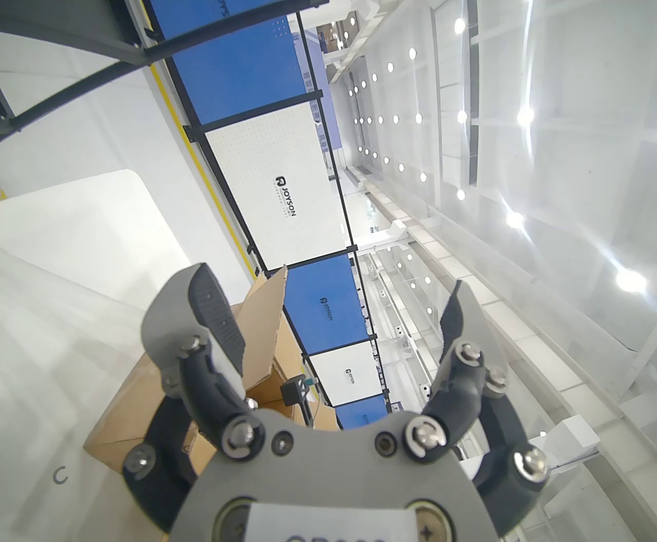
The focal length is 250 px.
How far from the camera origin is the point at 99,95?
1.178 metres

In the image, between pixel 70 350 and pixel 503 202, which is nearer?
pixel 70 350

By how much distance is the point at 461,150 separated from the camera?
871.3cm

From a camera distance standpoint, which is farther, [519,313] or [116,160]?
[519,313]

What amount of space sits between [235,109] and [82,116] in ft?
3.749

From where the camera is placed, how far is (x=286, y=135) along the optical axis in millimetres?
2107

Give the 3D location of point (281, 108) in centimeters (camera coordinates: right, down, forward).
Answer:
(-44.9, -135.4, 199.8)

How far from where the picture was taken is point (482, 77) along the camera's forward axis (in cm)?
679.6

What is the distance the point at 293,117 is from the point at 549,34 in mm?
7081

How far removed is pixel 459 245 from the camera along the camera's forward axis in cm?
1011.1

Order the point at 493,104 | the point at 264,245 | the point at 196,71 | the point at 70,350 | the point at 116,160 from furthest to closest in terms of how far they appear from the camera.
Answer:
1. the point at 493,104
2. the point at 264,245
3. the point at 196,71
4. the point at 116,160
5. the point at 70,350

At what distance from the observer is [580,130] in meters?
5.119

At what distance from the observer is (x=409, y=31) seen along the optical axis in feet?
28.291

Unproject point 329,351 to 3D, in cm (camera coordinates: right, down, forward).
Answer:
(-7.6, 119.0, 360.4)

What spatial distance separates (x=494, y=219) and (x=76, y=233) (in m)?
10.220

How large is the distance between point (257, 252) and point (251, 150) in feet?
3.370

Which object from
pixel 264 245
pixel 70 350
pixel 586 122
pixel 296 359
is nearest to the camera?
pixel 70 350

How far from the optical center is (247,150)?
213.5 centimetres

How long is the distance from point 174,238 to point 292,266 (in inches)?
88.84

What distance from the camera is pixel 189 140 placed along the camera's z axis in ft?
6.594

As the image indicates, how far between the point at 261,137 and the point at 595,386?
9.762 m

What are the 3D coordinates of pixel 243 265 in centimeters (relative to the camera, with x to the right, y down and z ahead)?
(-94.0, -5.7, 250.8)

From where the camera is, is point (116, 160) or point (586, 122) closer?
point (116, 160)
